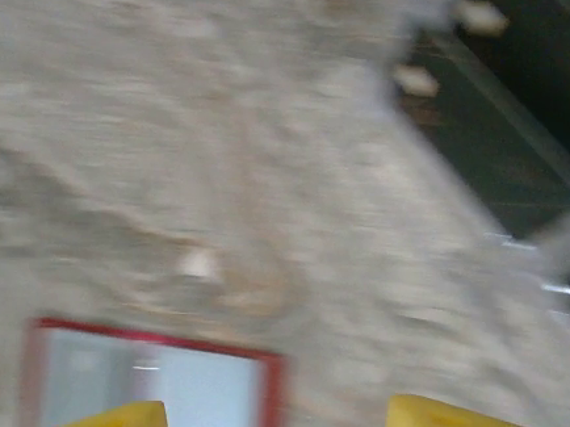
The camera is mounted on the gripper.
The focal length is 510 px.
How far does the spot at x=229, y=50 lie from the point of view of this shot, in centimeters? 28.3
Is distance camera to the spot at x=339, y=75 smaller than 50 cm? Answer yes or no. yes
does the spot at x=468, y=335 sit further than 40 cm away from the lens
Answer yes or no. no
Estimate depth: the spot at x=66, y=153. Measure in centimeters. 31.1
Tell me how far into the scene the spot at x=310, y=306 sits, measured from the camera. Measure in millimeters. 254
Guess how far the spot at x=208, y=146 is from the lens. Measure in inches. 11.1
